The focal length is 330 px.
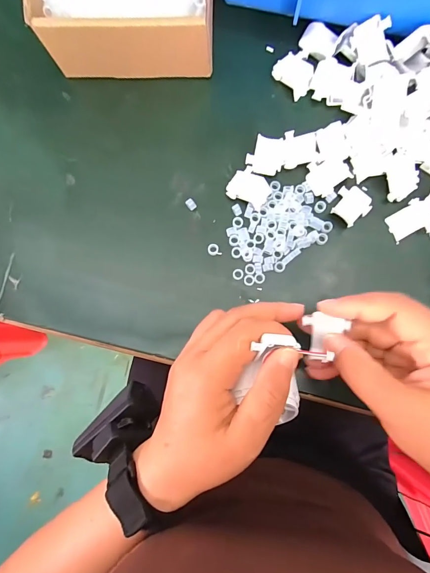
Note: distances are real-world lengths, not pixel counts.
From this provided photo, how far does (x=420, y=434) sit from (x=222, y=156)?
25.5 cm

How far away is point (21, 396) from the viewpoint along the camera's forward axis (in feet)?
3.357

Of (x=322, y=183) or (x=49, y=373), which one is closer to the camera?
(x=322, y=183)

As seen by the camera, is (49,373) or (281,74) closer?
(281,74)

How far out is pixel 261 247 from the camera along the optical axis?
28.5 centimetres

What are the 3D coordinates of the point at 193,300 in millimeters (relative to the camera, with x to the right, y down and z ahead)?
(-17, 13, 280)

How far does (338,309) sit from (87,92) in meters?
0.284

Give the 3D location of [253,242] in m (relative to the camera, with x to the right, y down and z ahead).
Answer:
(0.033, -0.035, 0.285)

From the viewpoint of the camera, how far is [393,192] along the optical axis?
0.283 metres

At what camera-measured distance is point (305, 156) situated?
28.9 cm

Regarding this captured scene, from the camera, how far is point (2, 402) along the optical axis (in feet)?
3.372

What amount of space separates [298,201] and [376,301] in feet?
0.402

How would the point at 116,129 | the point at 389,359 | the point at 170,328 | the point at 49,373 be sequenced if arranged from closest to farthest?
1. the point at 389,359
2. the point at 170,328
3. the point at 116,129
4. the point at 49,373

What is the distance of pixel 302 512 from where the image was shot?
261 mm

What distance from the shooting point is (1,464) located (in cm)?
103.3

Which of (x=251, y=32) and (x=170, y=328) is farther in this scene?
(x=251, y=32)

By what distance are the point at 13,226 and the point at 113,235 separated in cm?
8.5

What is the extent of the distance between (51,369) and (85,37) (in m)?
0.976

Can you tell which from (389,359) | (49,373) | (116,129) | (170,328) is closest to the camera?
(389,359)

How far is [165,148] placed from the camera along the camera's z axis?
30.6cm

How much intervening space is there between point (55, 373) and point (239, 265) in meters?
0.970

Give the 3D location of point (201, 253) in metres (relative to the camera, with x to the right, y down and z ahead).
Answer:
(-0.011, -0.026, 0.289)

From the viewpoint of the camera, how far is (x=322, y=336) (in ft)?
0.713
